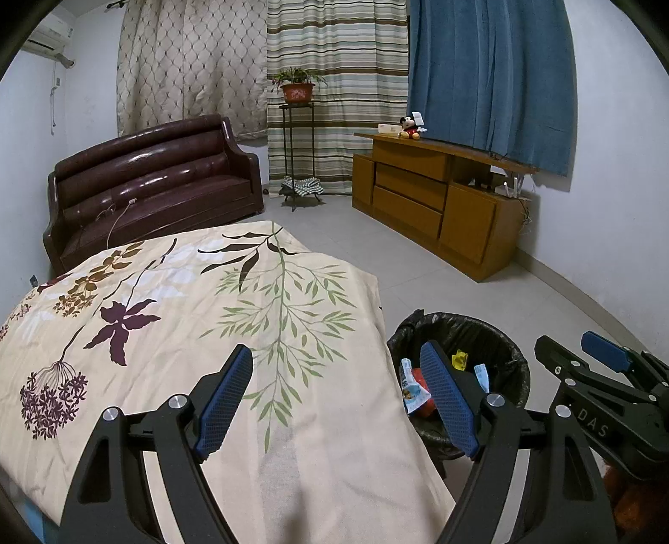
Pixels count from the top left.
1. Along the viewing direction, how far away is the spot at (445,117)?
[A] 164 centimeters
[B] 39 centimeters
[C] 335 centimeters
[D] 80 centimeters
A
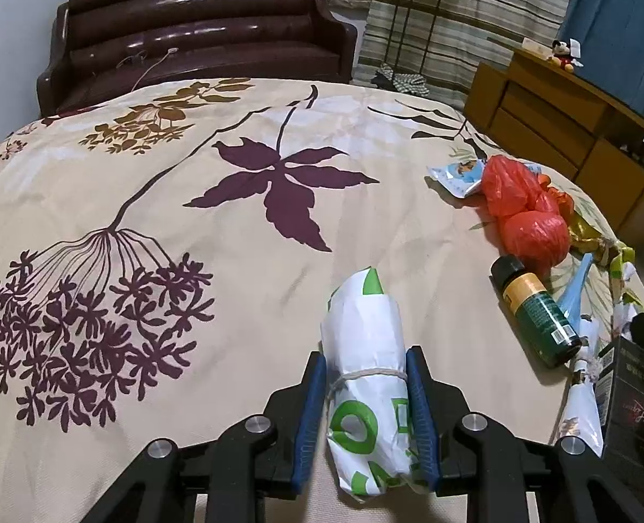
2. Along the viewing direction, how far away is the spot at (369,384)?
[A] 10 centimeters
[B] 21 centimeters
A
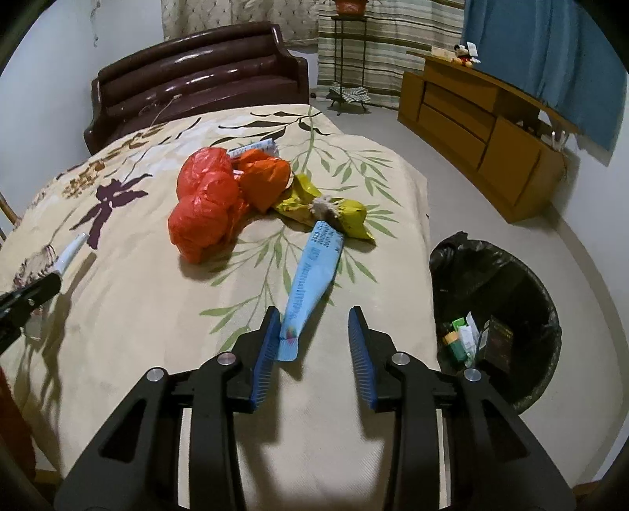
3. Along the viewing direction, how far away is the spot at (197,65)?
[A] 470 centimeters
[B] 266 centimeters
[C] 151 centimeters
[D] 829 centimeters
C
